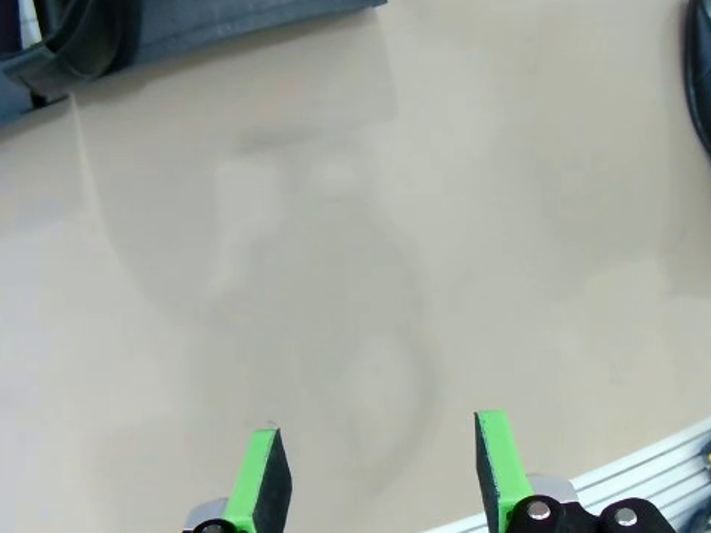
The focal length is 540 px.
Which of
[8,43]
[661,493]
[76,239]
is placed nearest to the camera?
[8,43]

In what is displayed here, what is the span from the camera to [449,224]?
0.38 m

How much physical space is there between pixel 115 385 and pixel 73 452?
7.5 centimetres

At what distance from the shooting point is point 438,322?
386 mm

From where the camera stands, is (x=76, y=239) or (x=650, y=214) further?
(x=650, y=214)

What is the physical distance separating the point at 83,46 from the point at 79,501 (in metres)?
0.35

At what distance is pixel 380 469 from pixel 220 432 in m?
0.13

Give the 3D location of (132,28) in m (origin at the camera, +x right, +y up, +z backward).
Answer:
(-0.130, 0.140, -0.277)

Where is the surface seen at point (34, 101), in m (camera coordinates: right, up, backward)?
(-0.198, 0.104, -0.282)

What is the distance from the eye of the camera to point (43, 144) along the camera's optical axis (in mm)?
342

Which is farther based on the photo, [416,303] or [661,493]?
[661,493]

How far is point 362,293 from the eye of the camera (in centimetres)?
37.8

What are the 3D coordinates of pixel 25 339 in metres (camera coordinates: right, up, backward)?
(-0.254, -0.052, -0.359)

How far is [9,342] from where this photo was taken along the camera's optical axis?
1.174ft

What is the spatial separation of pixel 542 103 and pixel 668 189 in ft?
0.44

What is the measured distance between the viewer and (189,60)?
34.5cm

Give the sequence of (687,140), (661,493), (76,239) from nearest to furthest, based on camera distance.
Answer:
(76,239) < (687,140) < (661,493)

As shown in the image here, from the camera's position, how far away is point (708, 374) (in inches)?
16.47

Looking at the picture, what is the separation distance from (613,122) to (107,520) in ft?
1.71

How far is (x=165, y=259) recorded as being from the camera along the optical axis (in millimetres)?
362

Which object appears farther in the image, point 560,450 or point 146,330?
point 560,450

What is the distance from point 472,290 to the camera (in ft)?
1.26

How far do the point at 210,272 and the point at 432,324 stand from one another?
163 mm
